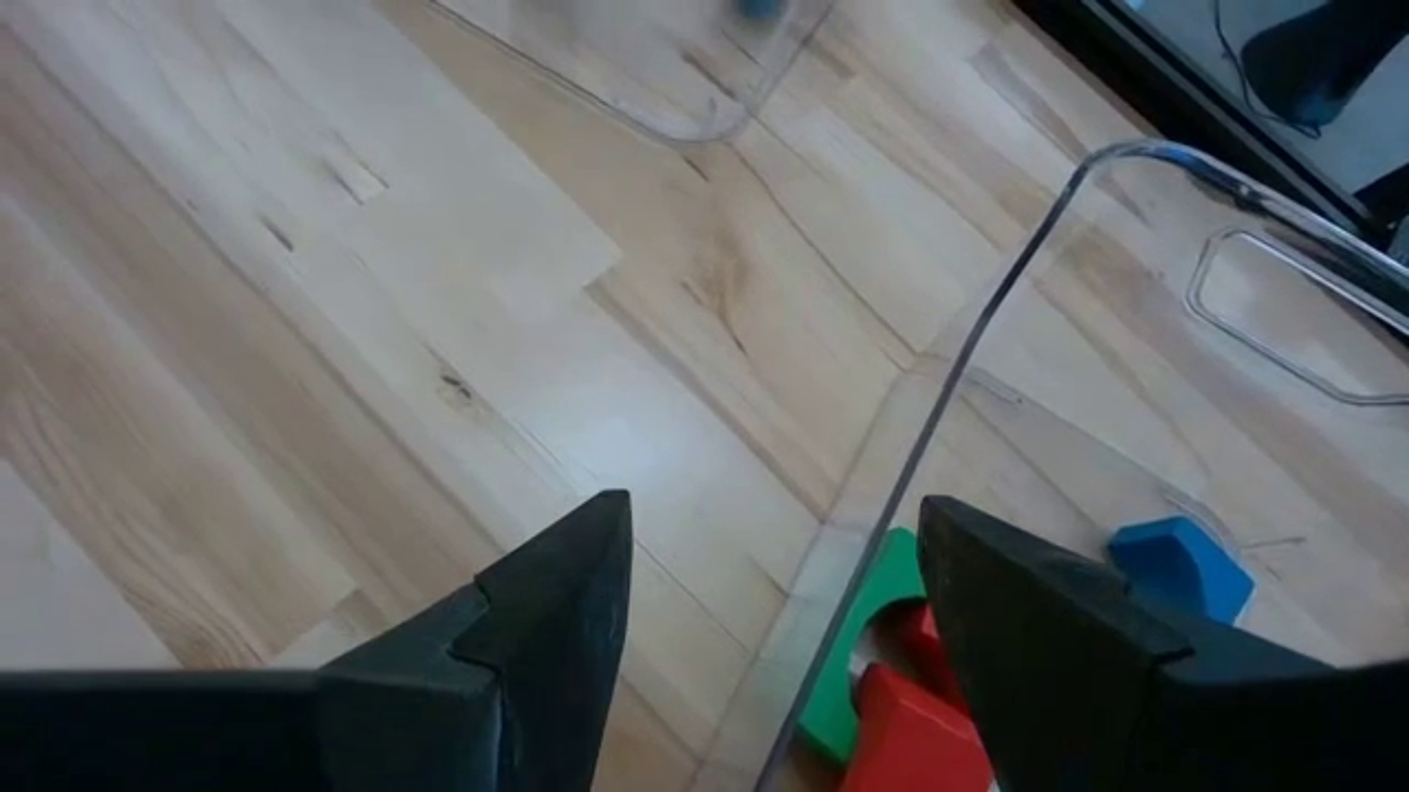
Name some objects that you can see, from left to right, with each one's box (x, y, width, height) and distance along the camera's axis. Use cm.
- clear plastic bin: [432, 0, 400, 143], 28.0 cm
- clear plastic bin: [700, 141, 709, 647], 28.5 cm
- green block: [799, 528, 126, 235], 18.1 cm
- red block: [841, 664, 152, 128], 17.1 cm
- blue block: [1107, 517, 148, 108], 22.3 cm

